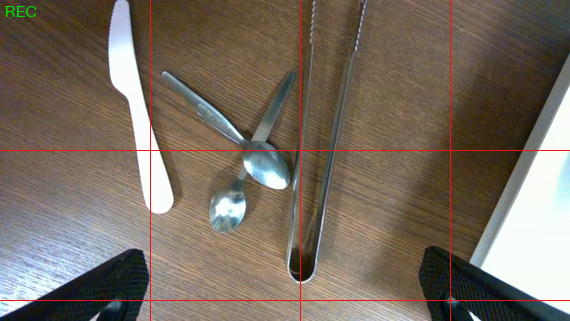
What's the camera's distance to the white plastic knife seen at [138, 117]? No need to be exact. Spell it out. twenty-three centimetres
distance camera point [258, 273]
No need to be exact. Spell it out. twenty-three centimetres
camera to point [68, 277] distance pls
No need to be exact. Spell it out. twenty-two centimetres
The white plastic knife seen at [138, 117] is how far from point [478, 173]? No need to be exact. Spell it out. twenty-eight centimetres
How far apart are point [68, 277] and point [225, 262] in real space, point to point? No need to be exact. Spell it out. twelve centimetres
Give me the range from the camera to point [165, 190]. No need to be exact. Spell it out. twenty-two centimetres
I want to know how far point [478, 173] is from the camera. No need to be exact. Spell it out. twenty-four centimetres
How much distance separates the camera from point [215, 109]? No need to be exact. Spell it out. twenty-three centimetres
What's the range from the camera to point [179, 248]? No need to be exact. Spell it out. twenty-three centimetres
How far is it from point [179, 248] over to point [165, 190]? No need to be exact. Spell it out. five centimetres
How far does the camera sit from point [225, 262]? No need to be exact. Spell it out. twenty-three centimetres
